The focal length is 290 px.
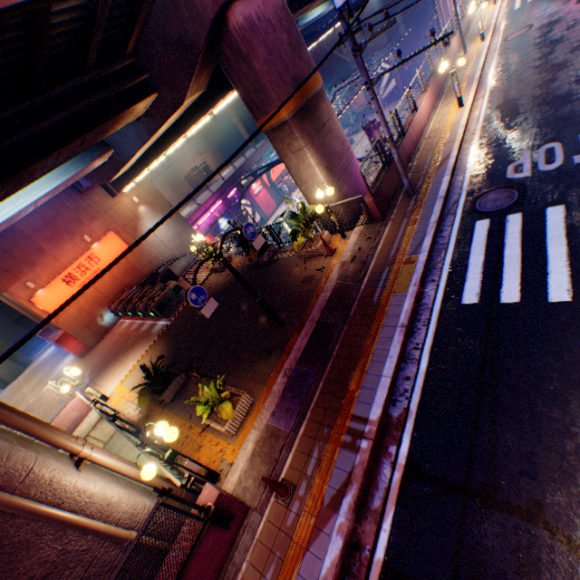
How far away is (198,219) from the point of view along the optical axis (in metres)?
31.0

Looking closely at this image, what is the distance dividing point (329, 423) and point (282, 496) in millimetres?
1675

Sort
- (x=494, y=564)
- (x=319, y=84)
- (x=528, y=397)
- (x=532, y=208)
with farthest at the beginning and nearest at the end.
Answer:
(x=319, y=84) → (x=532, y=208) → (x=528, y=397) → (x=494, y=564)

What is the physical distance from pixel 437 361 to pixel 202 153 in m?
59.8

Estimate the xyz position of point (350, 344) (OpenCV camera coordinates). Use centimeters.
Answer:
(159, 145, 767)

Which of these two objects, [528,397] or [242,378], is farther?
[242,378]

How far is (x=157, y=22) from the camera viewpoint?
885 centimetres

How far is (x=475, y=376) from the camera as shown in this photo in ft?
18.5

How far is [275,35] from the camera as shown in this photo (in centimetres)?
949

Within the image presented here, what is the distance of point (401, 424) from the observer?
5.77 m

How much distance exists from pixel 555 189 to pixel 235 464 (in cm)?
1078

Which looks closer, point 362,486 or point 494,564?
point 494,564

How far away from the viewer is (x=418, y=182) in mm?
11531

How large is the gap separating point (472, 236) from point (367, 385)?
5269 millimetres

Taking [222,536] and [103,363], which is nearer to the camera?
[222,536]

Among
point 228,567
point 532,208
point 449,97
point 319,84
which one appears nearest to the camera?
point 228,567

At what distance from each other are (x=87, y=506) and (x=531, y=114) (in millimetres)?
17367

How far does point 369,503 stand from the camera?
5148mm

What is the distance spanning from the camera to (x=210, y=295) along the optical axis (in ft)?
48.7

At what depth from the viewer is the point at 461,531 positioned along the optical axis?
4.28 m

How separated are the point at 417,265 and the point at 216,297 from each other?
948 cm

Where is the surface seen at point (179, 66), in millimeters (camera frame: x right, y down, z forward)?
(-3649, -7402, 9609)

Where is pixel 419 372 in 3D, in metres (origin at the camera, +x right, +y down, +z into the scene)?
(2.81, 1.81, 6.32)
